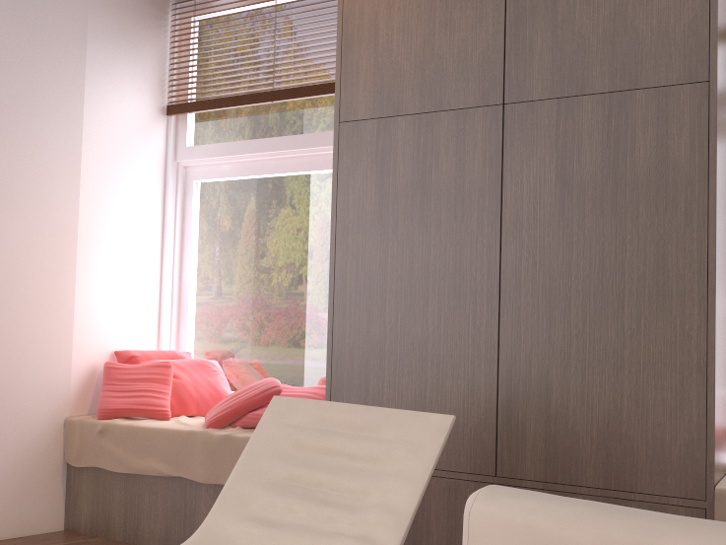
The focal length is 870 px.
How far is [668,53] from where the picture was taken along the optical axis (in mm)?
2896

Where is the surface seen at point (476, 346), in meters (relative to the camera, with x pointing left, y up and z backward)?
(-0.40, -0.26, -3.13)

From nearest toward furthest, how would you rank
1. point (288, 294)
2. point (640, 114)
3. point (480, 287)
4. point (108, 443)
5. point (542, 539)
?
point (542, 539) < point (640, 114) < point (480, 287) < point (108, 443) < point (288, 294)

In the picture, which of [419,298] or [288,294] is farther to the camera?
[288,294]

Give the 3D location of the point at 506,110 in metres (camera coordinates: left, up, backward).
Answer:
(-0.51, 0.58, -3.15)

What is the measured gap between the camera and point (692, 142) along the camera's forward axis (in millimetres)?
2839

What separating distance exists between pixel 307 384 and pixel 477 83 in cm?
179

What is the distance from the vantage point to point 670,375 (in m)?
2.81

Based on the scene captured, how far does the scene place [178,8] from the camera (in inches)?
185

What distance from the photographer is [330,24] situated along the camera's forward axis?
13.9ft

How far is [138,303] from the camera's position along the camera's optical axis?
4489 millimetres

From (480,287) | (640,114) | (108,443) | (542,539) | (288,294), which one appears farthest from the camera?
(288,294)

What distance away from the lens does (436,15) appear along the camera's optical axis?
3.31 m

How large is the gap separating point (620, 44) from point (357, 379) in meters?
1.52

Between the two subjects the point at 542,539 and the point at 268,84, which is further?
the point at 268,84

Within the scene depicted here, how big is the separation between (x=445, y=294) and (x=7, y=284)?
2.01 metres

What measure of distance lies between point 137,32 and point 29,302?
154 cm

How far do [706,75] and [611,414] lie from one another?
1.13 meters

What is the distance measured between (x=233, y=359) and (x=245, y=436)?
1.00m

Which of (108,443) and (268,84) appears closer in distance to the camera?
(108,443)

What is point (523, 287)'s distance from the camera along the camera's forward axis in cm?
306

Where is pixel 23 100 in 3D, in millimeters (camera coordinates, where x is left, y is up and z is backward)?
(1551, 787, -3942)

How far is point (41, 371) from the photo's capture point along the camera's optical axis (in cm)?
397
